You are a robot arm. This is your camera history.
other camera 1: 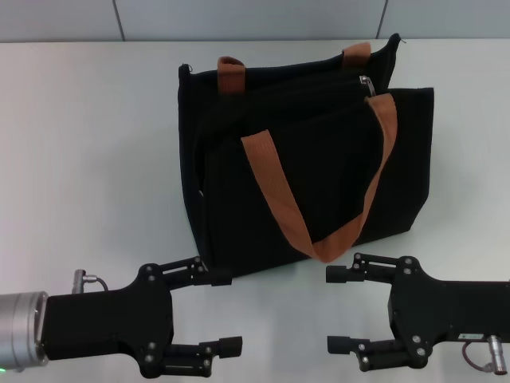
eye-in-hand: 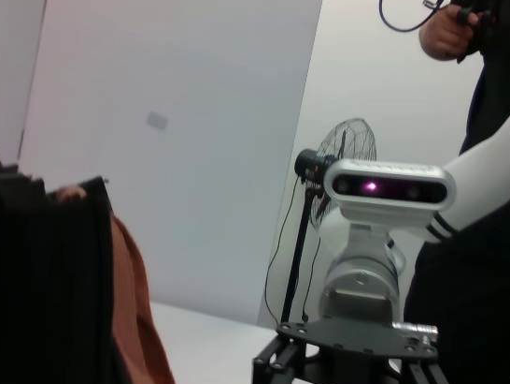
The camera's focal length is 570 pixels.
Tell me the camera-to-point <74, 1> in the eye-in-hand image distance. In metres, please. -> about 0.831 m
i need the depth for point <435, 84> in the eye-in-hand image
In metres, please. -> about 2.624 m
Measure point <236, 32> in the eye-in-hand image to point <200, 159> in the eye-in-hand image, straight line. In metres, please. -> about 0.187 m
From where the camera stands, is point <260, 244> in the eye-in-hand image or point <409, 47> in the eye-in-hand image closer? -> point <260, 244> in the eye-in-hand image
